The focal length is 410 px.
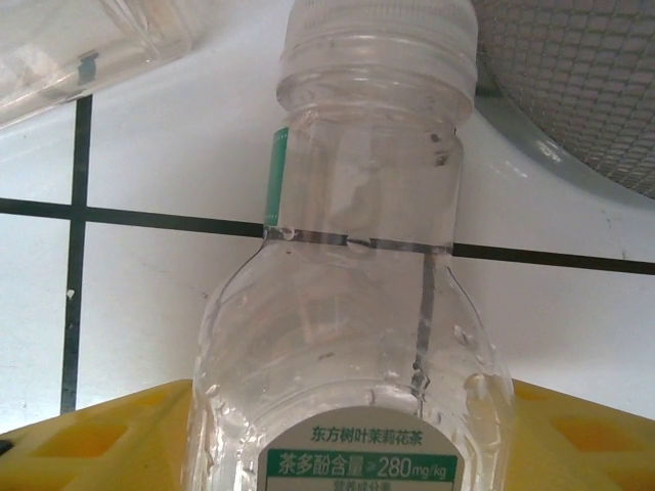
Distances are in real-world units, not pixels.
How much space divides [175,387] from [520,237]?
0.10m

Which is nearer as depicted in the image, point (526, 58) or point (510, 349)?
point (526, 58)

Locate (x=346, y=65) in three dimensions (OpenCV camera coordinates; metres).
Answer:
(0.004, -0.039, 0.085)

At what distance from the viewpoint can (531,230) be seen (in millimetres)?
123

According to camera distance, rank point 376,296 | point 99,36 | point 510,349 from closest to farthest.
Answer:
point 376,296, point 99,36, point 510,349

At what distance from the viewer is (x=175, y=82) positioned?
4.25 inches

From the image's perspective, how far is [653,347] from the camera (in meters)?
0.13

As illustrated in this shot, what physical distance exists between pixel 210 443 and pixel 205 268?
52 mm

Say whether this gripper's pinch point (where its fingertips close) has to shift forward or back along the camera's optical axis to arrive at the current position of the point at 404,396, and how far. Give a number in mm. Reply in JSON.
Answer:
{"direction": "back", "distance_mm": 24}

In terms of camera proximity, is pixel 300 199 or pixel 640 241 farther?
pixel 640 241

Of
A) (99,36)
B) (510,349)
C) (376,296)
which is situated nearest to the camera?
(376,296)

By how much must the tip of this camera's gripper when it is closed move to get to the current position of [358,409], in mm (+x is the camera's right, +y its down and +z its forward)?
(3, -8, -27)

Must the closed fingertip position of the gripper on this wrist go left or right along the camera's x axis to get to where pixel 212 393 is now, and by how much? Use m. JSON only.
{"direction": "left", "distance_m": 0.023}

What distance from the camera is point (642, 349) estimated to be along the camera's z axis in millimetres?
131

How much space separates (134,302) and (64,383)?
3.0cm

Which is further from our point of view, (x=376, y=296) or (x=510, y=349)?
(x=510, y=349)

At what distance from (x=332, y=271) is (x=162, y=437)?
43mm

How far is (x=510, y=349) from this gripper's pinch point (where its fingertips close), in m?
0.06

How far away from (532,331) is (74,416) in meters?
0.12

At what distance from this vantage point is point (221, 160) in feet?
0.36

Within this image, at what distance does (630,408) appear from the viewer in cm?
13.2

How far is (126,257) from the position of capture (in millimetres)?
111

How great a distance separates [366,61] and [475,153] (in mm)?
50

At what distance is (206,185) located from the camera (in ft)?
0.36

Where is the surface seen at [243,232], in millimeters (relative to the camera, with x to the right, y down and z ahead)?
(-24, -5, 114)

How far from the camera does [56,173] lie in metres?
0.11

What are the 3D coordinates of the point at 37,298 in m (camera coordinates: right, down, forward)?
(-0.079, 0.013, 0.109)
